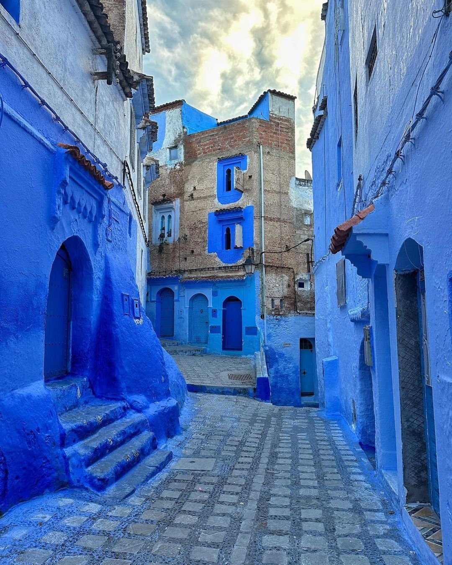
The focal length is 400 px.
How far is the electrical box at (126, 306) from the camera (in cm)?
690.6
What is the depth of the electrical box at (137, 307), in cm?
720.7
